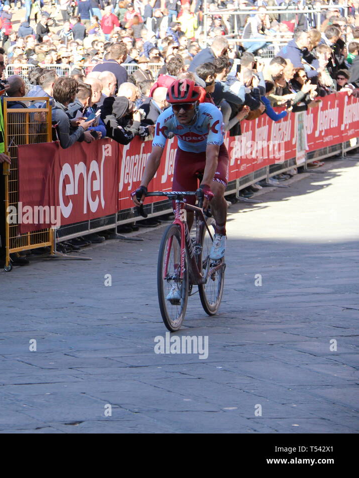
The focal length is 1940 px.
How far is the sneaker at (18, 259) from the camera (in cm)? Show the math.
Opposite edges: (10, 260), (29, 260)
Real size parallel to the image plane: about 22.5 cm
Size in the image = 29 - 10 = 19 px
Depth = focal length * real size / size in the image = 1940 * 22.5 / 19 = 2297.4 cm
